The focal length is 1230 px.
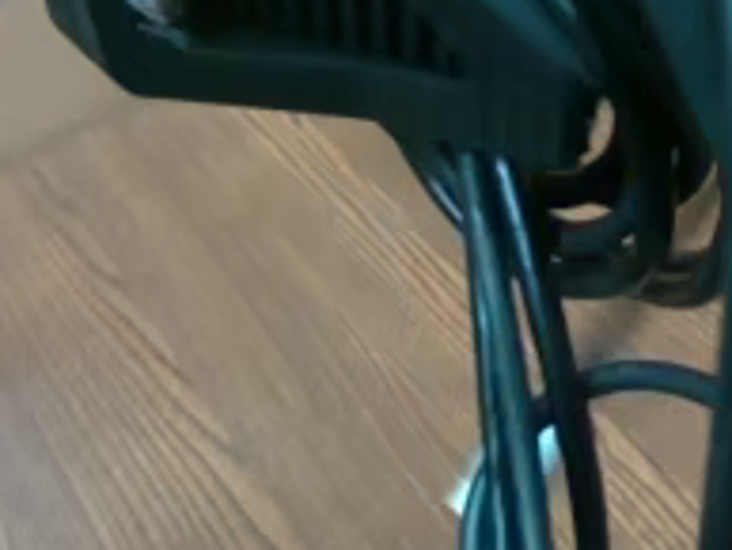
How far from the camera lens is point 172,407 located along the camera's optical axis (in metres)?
0.729

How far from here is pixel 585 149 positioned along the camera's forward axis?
0.136 m

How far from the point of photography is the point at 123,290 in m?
0.820

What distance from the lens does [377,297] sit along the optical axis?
0.746m

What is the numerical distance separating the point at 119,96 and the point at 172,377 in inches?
12.51

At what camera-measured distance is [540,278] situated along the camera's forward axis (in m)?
0.149

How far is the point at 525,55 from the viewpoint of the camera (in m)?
0.129

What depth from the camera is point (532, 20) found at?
0.128 meters

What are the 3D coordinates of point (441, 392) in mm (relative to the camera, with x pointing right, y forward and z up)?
(44, 677, -64)

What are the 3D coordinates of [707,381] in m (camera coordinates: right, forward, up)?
(0.183, 0.640, -0.057)

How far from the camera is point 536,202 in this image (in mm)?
148

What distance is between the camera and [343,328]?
0.738m

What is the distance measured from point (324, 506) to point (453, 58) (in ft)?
1.719

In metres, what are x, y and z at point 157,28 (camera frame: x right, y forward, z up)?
(-0.026, 0.168, 0.032)
